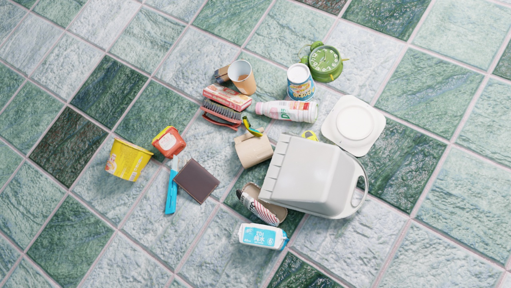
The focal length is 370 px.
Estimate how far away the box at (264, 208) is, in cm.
109.3
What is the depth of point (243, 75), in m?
1.164
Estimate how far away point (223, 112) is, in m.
1.188
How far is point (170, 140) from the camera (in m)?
1.175
